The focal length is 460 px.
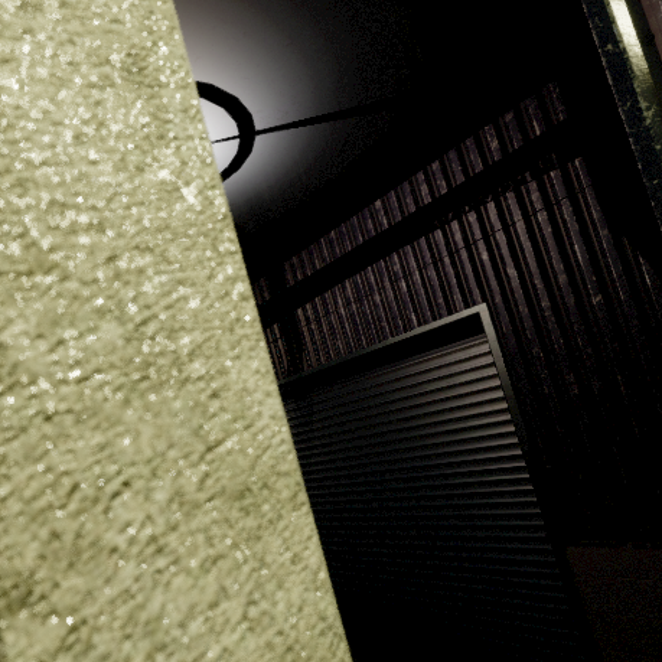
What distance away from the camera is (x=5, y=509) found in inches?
8.2

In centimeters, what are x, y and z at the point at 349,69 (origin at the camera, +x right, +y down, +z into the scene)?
(9, -149, 290)

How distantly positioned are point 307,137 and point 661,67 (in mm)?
2179

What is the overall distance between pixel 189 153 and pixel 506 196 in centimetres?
404

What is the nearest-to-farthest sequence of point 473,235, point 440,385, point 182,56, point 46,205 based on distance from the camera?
1. point 46,205
2. point 182,56
3. point 473,235
4. point 440,385

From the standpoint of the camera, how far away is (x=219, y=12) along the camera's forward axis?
224 centimetres

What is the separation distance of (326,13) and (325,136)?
1.02 m

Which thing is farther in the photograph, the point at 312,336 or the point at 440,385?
the point at 312,336

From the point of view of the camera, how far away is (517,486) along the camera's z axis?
4.33 m

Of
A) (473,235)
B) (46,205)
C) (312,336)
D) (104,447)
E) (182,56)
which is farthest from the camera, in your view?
(312,336)

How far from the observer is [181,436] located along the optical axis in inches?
11.3

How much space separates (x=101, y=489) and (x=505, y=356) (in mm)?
4137

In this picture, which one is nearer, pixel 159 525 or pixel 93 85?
pixel 159 525

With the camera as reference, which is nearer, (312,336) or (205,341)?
(205,341)

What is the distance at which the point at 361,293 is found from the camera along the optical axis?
503 centimetres

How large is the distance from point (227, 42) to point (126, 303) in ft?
8.38

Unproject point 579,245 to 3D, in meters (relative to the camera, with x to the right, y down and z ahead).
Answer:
(1.80, -0.59, 3.68)

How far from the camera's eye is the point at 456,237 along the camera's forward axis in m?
4.30

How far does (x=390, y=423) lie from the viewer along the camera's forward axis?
5.23 meters

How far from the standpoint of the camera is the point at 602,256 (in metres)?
3.58

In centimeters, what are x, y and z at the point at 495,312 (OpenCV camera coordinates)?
(137, -13, 410)

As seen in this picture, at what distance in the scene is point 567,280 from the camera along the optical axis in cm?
374

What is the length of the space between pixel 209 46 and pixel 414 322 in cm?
295
